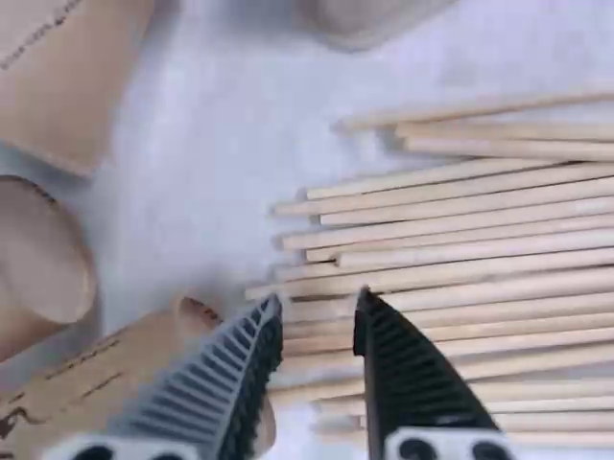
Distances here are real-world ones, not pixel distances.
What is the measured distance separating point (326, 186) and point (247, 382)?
8.3 centimetres

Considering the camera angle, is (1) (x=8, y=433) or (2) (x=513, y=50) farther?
(2) (x=513, y=50)

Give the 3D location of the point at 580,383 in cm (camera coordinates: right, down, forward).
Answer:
(8.8, 5.0, 14.0)

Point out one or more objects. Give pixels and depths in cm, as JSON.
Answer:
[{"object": "wooden chopsticks", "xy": [460, 220], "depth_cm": 14.8}]

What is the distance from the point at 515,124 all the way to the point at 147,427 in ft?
0.452

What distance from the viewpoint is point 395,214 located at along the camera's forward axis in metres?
0.151

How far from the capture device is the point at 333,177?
158mm

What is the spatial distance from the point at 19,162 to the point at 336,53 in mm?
136

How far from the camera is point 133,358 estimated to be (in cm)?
11.3

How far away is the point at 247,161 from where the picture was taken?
16.3 centimetres

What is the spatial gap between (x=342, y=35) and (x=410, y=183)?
0.059m

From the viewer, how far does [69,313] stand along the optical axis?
0.147m

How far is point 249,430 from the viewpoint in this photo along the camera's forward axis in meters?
0.087

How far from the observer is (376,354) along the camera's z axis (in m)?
0.100

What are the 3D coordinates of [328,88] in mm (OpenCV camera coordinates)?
(8, -52, 159)

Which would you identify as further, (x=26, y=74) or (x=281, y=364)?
(x=281, y=364)

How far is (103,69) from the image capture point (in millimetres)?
135

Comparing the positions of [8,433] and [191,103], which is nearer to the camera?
[8,433]
